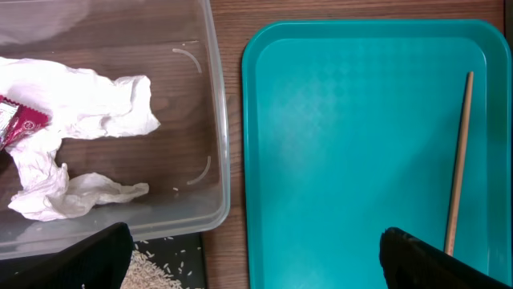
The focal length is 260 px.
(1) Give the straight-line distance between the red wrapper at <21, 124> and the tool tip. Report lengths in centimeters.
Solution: 25.2 cm.
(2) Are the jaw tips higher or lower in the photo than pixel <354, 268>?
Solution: Higher.
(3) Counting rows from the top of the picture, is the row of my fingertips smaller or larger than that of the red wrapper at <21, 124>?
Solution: Larger.
